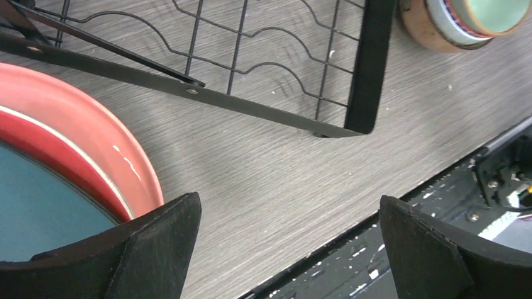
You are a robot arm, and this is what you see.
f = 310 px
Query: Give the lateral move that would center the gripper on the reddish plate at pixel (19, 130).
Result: left 0.156 meters
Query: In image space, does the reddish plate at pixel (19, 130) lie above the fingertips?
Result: yes
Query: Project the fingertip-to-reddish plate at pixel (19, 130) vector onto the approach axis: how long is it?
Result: 0.046 meters
